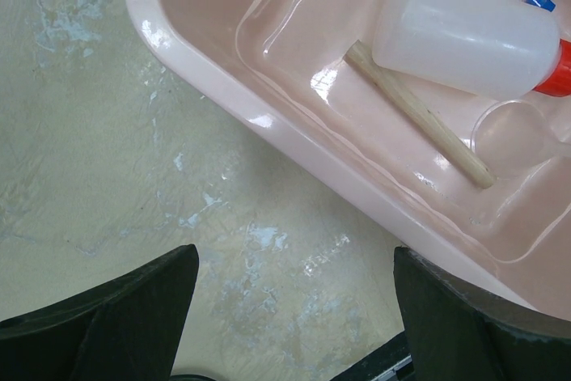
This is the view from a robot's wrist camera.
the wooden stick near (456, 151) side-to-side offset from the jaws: right: 11.9 centimeters
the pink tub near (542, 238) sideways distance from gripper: right: 17.9 centimeters
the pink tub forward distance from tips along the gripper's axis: 6.8 centimeters
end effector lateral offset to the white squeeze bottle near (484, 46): right: 11.2 centimeters
